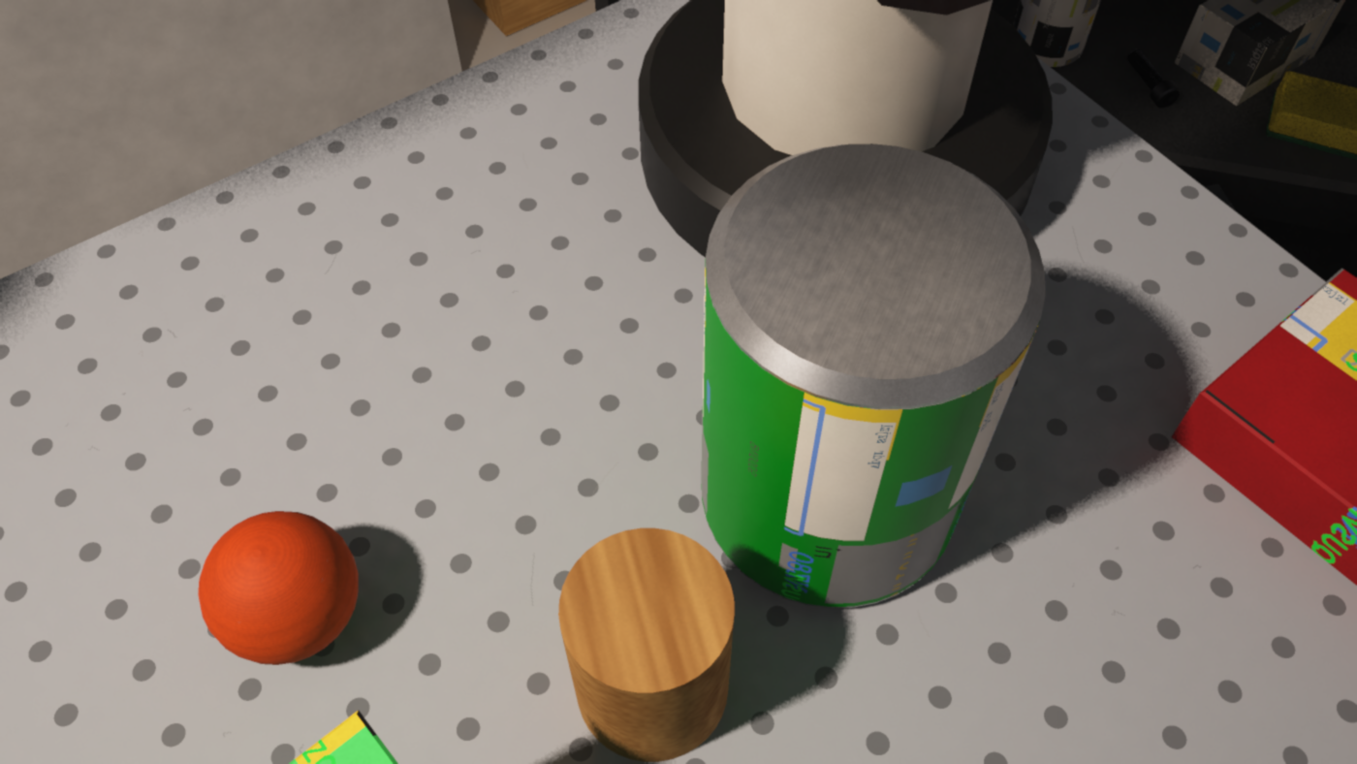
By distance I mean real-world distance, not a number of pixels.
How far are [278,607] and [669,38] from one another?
0.230 m

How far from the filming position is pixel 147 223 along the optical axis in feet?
1.339

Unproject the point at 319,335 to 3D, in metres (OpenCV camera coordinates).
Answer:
(-0.116, -0.015, 0.381)

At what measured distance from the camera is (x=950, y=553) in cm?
33.6

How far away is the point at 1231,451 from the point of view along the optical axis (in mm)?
339

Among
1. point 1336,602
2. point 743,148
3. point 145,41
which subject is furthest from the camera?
point 145,41

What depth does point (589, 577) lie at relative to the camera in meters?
0.276

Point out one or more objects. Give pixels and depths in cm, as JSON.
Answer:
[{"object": "cylinder", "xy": [648, 642], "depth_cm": 26.7}]

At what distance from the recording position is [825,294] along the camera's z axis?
249 millimetres

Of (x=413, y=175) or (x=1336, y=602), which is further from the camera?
(x=413, y=175)

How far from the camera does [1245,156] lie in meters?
1.119

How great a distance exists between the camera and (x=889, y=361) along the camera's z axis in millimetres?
240

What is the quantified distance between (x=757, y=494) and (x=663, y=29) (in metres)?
0.196

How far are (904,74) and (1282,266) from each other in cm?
15.4

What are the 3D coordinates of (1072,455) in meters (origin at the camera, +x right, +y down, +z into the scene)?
(0.118, 0.022, 0.354)

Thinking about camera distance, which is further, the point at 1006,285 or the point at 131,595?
the point at 131,595

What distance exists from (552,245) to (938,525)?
0.560 feet

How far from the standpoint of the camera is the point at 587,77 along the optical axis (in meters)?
0.447
